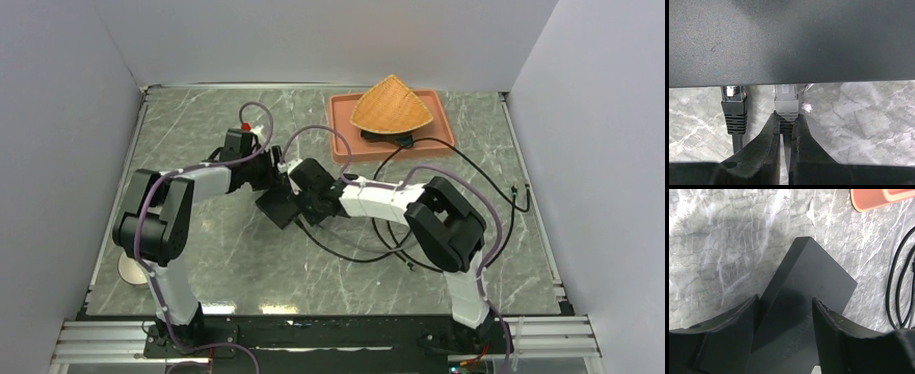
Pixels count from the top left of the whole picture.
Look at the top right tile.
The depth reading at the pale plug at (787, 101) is five inches.
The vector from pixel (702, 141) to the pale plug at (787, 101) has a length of three inches.
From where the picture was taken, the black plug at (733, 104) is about six inches away.
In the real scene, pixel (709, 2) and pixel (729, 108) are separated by two inches, point to point.
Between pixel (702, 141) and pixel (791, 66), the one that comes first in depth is pixel (791, 66).
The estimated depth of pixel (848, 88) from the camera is six inches.
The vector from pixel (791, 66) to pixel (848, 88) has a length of two inches.
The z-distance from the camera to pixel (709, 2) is four inches.
